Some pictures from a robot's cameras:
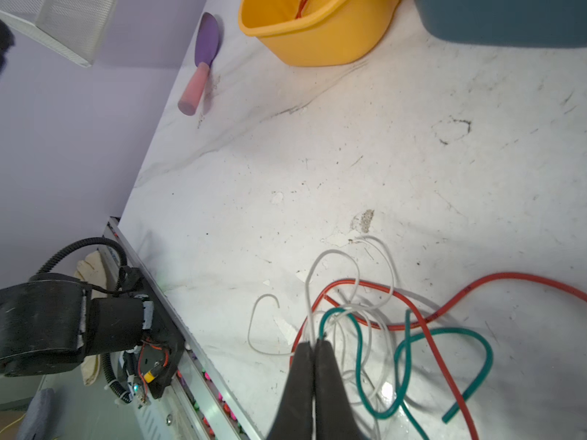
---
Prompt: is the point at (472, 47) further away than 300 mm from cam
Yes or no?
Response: No.

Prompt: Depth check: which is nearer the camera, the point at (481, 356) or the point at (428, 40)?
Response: The point at (481, 356).

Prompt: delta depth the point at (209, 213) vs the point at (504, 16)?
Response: About 203 mm.

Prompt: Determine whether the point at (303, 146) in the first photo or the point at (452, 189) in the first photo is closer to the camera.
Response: The point at (452, 189) in the first photo.

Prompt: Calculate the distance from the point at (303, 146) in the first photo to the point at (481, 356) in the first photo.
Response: About 210 mm.

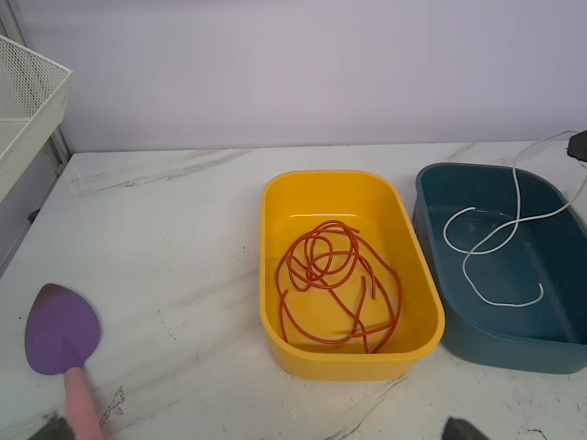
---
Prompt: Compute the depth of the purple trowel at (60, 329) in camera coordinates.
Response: About 362 mm.

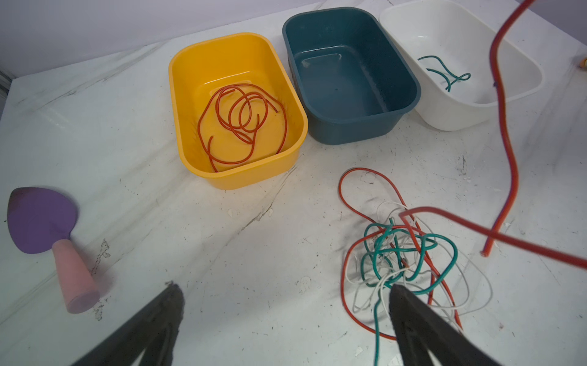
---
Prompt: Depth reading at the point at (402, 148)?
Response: About 320 mm.

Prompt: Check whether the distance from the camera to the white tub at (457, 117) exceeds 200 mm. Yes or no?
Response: Yes.

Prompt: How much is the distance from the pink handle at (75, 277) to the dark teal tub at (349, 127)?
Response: About 355 mm.

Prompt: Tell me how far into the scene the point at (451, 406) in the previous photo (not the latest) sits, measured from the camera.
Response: About 341 mm.

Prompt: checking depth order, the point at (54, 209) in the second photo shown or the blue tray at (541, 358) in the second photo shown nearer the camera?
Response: The blue tray at (541, 358) in the second photo shown.

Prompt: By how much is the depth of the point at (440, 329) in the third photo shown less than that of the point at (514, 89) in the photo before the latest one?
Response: 571 mm.

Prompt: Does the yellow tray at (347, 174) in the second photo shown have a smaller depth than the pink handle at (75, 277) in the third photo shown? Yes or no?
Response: No.

